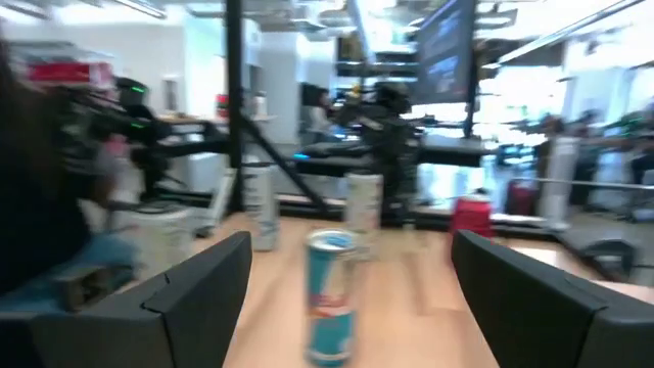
**Question:** Along the approach axis only, how far from the fingertips to the slim blue-and-silver can at pixel (329,296) (centimeters)? Round it. Say it as you would aloud.
**Answer:** sixteen centimetres

**Question:** What move in the plane at right angles to the fingers makes the tool tip face the slim blue-and-silver can at pixel (329,296) head-on (centimeters)? Round it. Say it as you would aloud.
**Answer:** left one centimetre, then down sixteen centimetres

